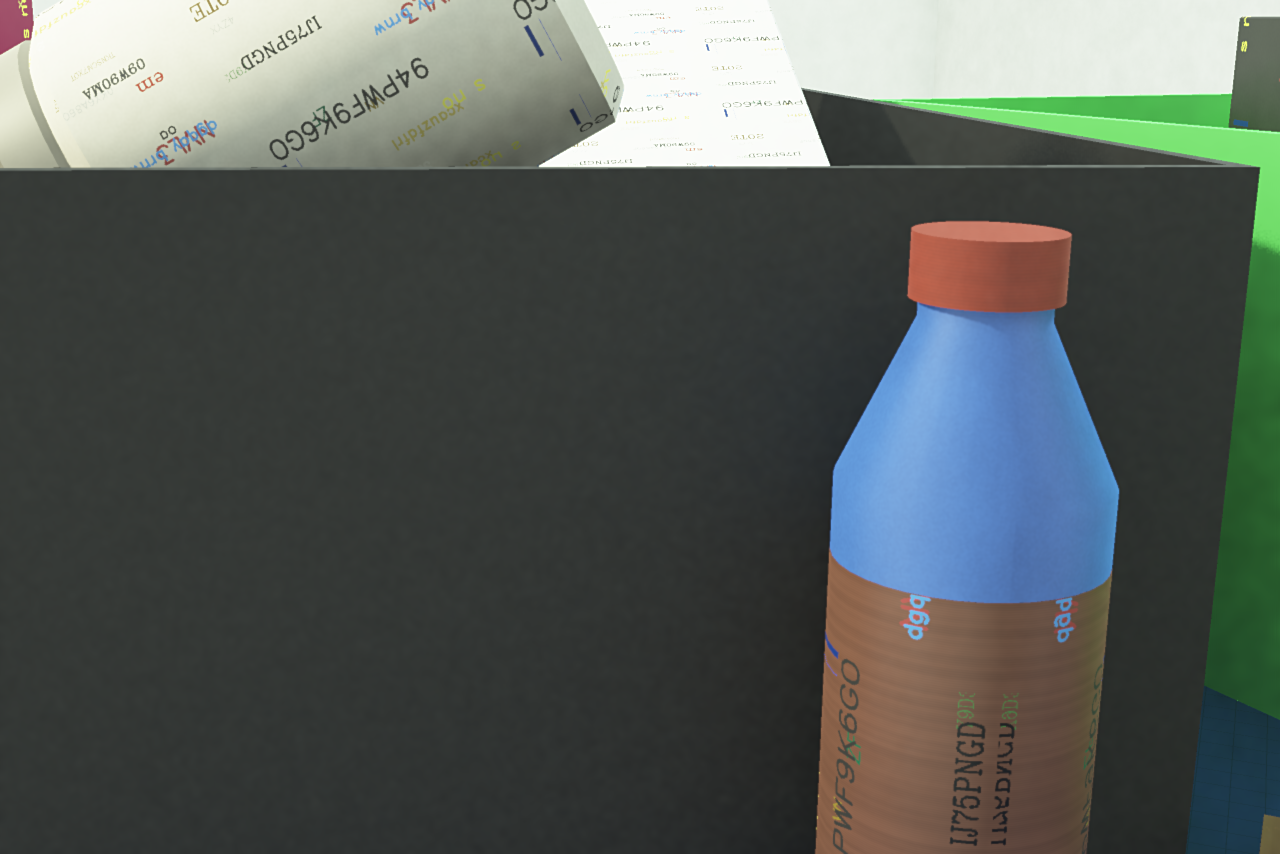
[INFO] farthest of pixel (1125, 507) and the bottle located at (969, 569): Pixel (1125, 507).
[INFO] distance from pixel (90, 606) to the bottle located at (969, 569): 17.7 centimeters.
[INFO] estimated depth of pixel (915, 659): 30.4 centimeters.
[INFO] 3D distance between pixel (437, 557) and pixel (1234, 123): 43.1 centimeters.
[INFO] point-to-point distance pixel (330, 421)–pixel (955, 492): 12.7 centimeters.
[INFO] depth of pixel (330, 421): 32.9 centimeters.
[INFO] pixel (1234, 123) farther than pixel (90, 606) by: 30.5 centimeters.
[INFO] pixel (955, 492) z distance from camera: 29.5 centimeters.
